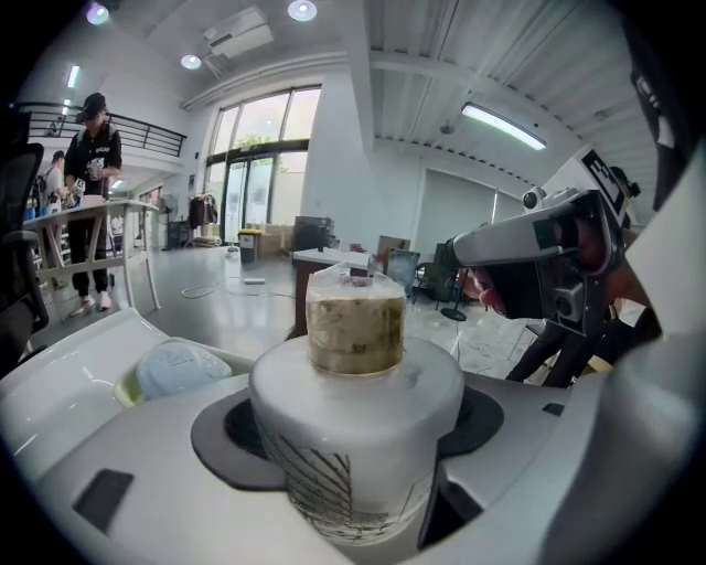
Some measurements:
How far from the spot at pixel (232, 223) is the spot at pixel (245, 327) in feet?
14.1 feet
Determine whether the spot at pixel (232, 223) is positioned at a distance of less than 9 feet from the camera. Answer yes or no.
no
Quick one: depth of the spot at pixel (405, 137) in feet?
7.9 feet
The spot at pixel (245, 327) or the spot at pixel (413, 159), farther from camera?
the spot at pixel (413, 159)
What depth does the camera see the spot at pixel (303, 231) at in feet?
8.2 feet
From where this photo was taken, how far away is the spot at pixel (363, 201) in feet?
10.0 feet
the depth at the spot at pixel (451, 292) in feet?
9.4 feet
